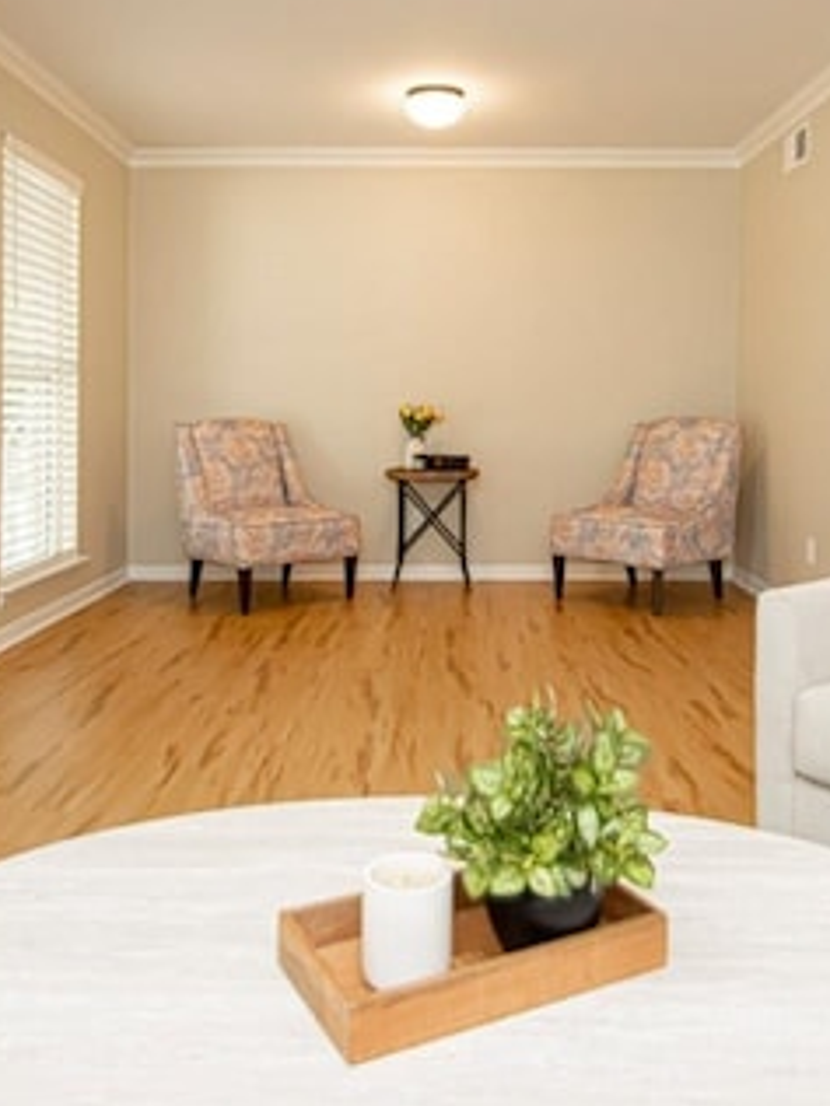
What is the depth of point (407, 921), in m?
1.068
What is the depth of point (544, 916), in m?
1.140
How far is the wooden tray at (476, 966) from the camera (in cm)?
107.8
